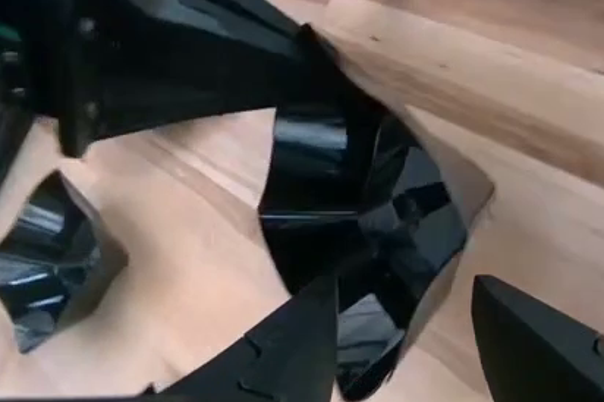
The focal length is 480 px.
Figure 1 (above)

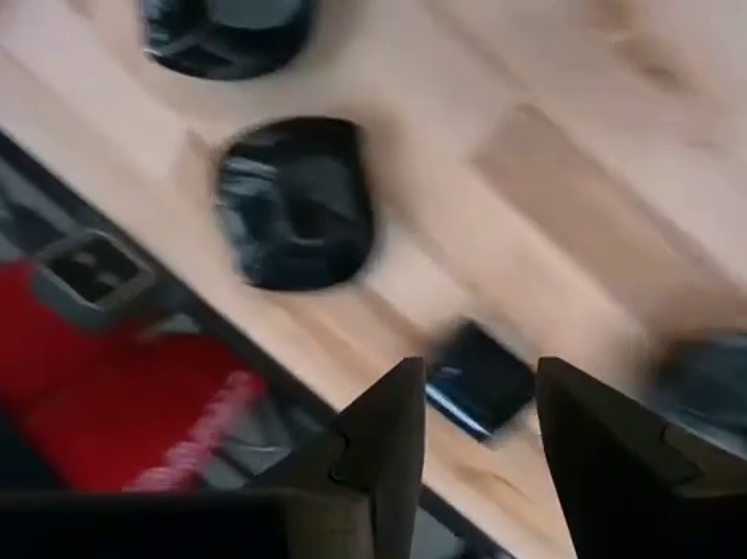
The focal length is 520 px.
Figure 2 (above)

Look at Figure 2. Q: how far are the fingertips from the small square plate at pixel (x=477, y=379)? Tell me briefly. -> Roughly 6.9 in.
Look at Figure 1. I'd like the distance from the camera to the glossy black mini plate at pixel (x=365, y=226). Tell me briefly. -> Depth: 5.8 in.
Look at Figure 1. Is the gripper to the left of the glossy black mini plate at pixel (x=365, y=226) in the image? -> no
